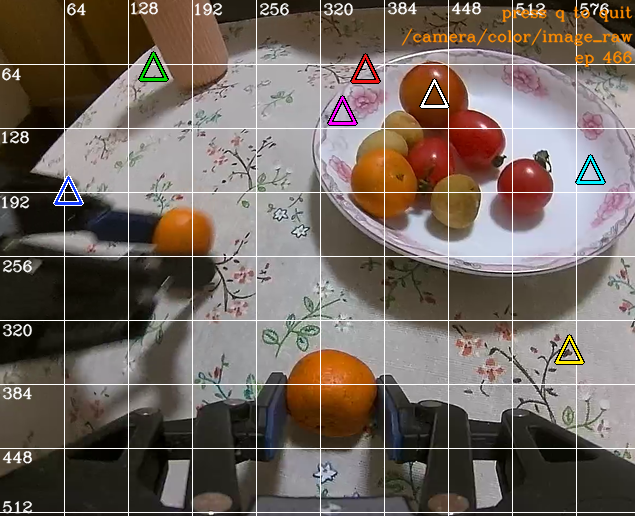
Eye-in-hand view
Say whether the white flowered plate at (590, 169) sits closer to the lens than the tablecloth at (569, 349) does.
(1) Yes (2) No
(2)

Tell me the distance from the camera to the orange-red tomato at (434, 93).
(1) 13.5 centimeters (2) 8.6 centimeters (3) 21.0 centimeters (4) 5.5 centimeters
(3)

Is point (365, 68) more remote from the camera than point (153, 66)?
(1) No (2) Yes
(1)

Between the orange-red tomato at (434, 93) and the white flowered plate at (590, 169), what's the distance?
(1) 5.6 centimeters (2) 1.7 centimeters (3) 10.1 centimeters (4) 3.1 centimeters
(3)

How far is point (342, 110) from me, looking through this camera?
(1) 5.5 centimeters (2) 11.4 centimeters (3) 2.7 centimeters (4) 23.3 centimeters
(4)

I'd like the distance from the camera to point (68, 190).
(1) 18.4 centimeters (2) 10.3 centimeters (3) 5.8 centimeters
(1)

